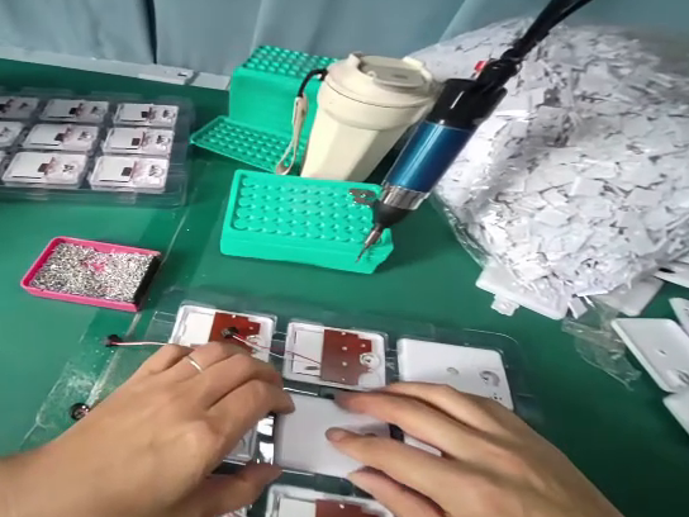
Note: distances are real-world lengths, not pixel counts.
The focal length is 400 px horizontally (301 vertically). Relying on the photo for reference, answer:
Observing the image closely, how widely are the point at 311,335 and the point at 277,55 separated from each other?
0.403 metres

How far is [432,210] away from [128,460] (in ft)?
1.219

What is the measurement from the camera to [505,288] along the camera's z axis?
40.1 cm

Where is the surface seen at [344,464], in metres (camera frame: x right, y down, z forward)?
(-0.004, 0.157, 0.249)

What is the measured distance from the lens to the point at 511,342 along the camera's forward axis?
350mm

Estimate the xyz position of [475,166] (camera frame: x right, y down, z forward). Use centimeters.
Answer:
(10.3, -10.6, 38.9)

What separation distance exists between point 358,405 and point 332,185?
0.231 meters

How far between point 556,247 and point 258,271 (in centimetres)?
24.0

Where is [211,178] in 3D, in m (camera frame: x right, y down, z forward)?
(-0.135, -0.110, 0.387)

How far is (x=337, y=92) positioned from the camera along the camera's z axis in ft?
1.042

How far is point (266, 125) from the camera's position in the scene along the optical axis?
1.561 ft

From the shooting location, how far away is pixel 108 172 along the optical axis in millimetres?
328

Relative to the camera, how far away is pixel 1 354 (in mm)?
223

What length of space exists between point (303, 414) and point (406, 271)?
0.615 feet

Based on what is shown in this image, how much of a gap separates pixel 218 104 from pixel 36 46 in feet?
1.052

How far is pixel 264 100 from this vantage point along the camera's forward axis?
0.436 m

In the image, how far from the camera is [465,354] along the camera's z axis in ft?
1.075

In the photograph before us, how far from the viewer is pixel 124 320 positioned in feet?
0.880
